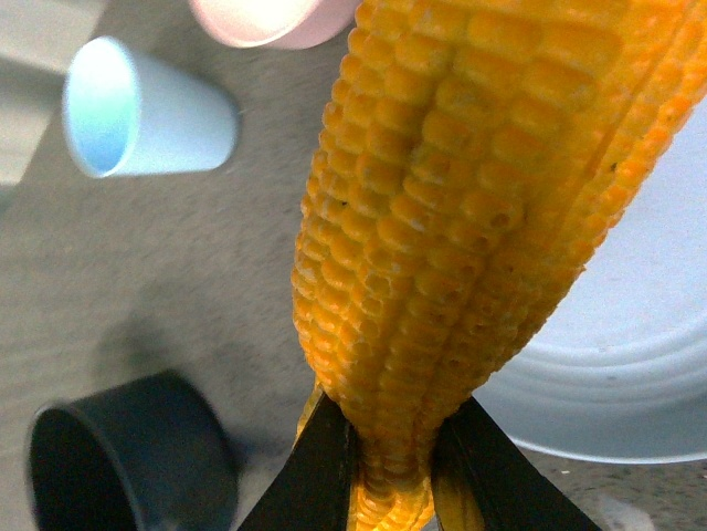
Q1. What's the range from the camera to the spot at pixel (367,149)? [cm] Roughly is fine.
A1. 6 cm

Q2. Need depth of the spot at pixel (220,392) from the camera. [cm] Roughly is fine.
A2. 34 cm

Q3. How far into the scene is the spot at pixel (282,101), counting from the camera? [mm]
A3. 277 mm

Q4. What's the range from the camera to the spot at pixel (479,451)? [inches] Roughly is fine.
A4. 3 in

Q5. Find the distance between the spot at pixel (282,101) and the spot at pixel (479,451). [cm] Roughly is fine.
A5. 26 cm

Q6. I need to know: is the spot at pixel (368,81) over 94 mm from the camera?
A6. Nope

